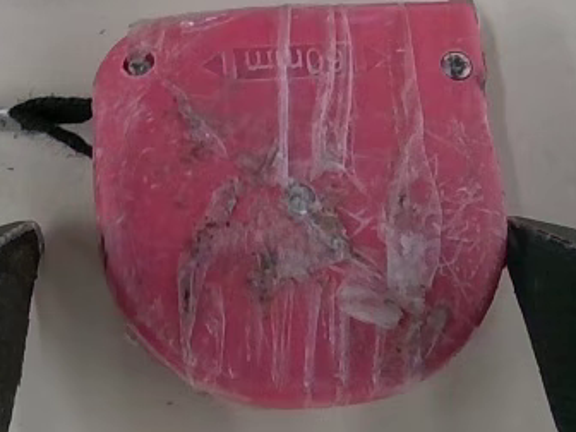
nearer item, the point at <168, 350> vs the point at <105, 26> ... The point at <168, 350>.
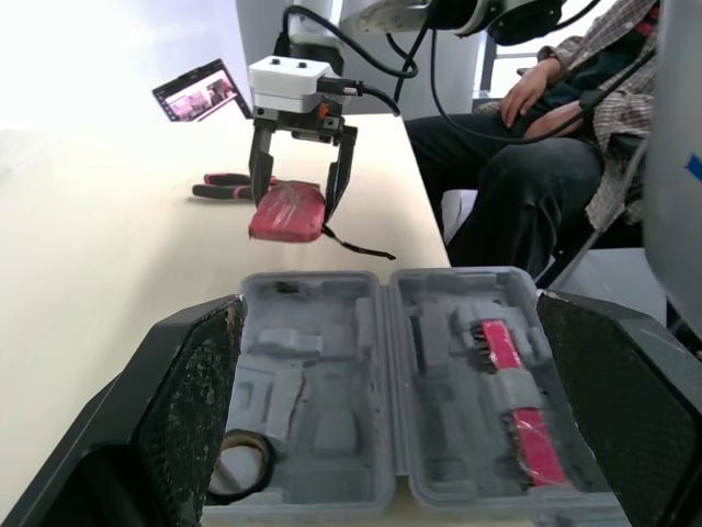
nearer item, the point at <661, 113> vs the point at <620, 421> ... The point at <620, 421>.
